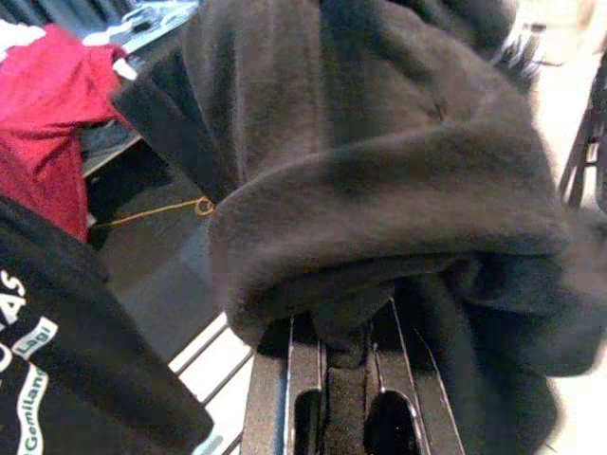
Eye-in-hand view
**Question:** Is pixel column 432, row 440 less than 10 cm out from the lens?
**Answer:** yes

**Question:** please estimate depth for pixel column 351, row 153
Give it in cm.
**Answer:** 6.9 cm

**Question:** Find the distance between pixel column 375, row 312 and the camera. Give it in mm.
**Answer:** 71 mm

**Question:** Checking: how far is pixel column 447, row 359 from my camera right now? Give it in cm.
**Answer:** 8.3 cm

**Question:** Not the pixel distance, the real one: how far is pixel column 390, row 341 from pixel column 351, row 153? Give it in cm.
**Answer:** 3.6 cm

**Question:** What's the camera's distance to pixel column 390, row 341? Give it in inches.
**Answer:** 2.8 in

